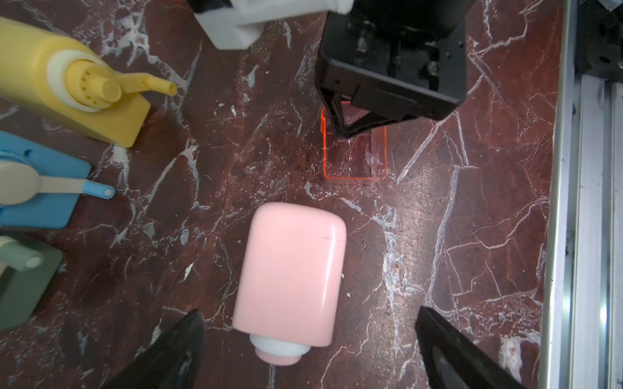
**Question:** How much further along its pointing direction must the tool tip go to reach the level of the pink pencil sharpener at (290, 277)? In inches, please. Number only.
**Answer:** 0.8

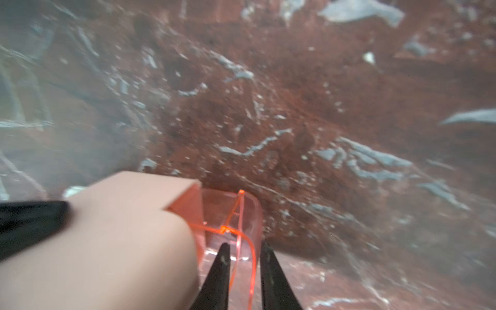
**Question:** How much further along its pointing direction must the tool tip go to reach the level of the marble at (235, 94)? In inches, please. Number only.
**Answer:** 0.8

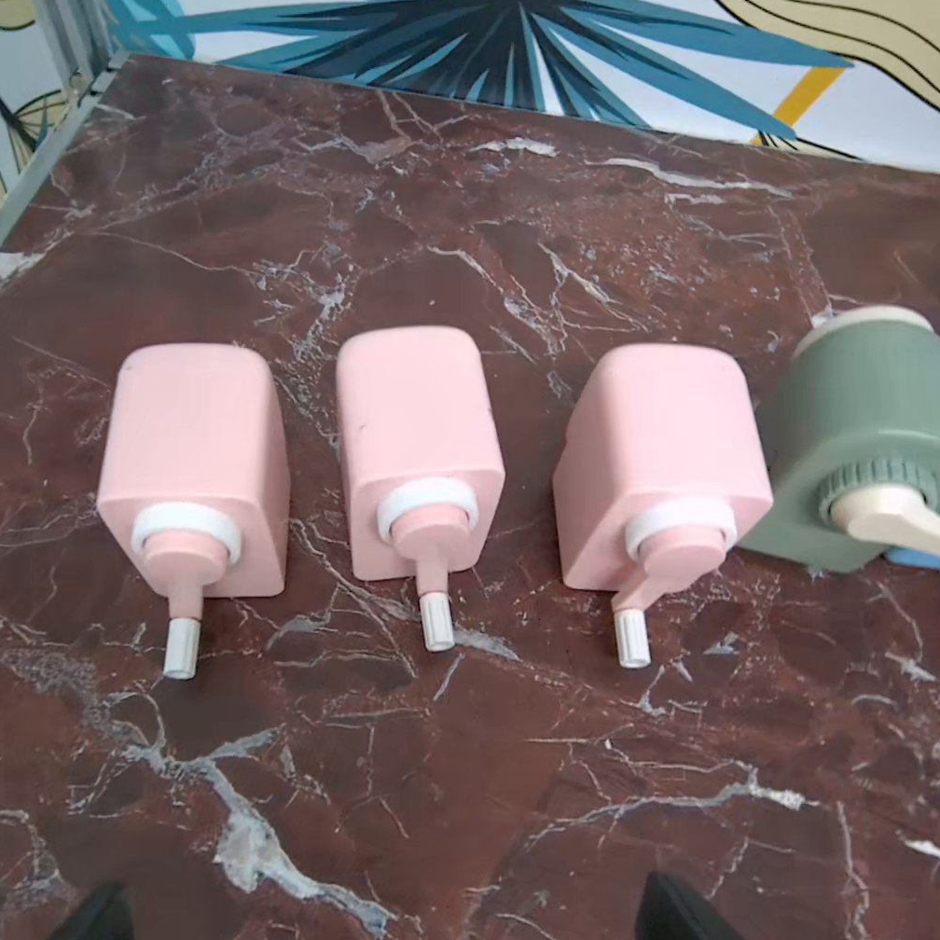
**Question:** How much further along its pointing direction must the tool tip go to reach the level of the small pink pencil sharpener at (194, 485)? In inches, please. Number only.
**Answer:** 4.9

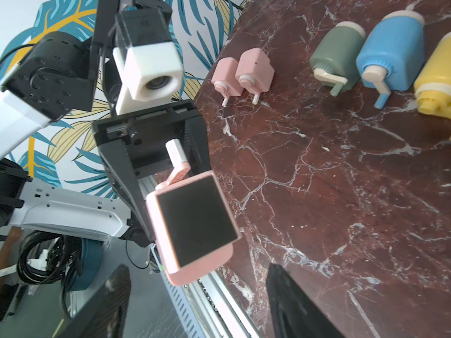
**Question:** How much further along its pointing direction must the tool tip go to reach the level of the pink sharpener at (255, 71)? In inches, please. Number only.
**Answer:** 16.7

